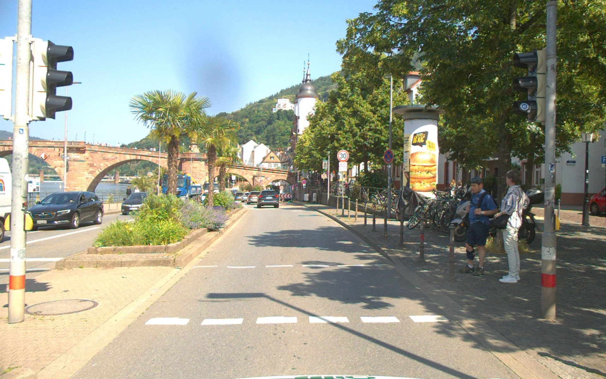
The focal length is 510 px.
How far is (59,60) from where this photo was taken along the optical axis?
19.4ft

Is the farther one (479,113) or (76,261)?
(479,113)

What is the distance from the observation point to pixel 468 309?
644 centimetres

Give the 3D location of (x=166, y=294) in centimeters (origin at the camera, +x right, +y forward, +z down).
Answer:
(-202, 728, 147)

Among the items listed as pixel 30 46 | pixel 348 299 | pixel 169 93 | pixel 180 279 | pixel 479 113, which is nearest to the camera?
pixel 30 46

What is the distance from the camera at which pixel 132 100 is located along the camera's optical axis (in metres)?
14.8

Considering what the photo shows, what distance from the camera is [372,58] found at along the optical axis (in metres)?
11.1

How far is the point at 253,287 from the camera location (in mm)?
7798

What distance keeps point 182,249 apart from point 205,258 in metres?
0.62

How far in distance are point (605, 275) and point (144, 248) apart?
8649 millimetres

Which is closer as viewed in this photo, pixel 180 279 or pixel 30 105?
pixel 30 105

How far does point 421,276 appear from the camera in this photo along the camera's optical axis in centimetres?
874

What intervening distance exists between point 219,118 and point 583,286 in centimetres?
1784

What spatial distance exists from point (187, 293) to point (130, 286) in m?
1.24

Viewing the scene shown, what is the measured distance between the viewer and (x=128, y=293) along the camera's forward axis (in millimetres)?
7300

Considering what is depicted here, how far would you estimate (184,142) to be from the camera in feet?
52.6

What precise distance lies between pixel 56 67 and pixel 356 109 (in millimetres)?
28211

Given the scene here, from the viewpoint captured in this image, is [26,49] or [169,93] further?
[169,93]

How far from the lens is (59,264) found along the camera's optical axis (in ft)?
31.9

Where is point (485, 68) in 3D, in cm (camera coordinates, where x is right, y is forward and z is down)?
(430, 1231, -271)

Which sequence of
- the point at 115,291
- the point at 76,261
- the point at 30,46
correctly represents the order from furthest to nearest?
the point at 76,261, the point at 115,291, the point at 30,46

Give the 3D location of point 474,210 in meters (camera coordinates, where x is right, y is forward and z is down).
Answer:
(2.90, 8.85, 0.40)

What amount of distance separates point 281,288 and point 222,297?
922mm
